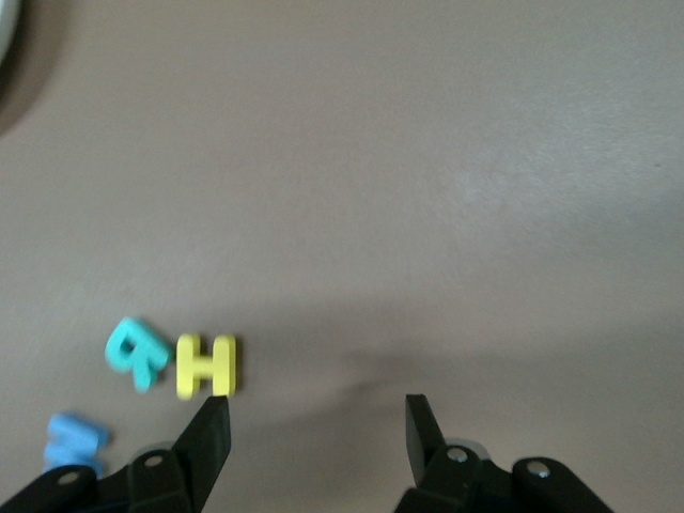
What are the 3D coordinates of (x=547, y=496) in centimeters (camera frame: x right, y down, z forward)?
(4.6, 5.4, 9.3)

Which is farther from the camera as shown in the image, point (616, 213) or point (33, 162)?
point (33, 162)

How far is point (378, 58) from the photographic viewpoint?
0.213 m

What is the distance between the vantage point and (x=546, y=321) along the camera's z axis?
0.202m

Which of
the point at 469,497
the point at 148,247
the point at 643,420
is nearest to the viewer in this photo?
the point at 469,497

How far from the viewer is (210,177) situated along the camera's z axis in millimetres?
225

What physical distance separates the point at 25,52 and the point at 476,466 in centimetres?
31.1

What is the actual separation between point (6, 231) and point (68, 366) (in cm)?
8.8

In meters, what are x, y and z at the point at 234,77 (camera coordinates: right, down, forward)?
(-0.060, -0.098, 0.223)

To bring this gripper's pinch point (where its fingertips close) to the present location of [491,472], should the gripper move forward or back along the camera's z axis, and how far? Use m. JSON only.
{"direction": "back", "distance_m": 0.054}

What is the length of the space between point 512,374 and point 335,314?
9.4cm

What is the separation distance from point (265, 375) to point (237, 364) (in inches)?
0.65

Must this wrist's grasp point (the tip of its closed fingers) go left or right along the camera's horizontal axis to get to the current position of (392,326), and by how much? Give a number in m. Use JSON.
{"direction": "right", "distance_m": 0.036}

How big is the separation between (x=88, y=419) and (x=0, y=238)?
0.389ft

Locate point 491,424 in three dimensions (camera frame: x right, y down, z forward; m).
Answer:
(0.073, 0.083, 0.206)

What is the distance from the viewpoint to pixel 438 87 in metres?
0.209

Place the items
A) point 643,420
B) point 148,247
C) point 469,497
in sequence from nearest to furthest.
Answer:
point 469,497, point 643,420, point 148,247

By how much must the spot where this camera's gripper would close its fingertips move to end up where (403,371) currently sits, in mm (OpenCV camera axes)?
(41, -2, 48)

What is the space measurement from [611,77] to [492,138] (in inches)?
2.47

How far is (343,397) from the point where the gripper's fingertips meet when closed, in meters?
0.054

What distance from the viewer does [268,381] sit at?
8.71 inches

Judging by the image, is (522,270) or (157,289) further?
(157,289)

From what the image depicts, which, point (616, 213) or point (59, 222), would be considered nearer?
point (616, 213)

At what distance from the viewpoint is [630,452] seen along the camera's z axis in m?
0.197

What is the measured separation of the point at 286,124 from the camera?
22.0cm

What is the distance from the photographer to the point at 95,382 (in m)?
0.235

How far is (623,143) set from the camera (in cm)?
19.8
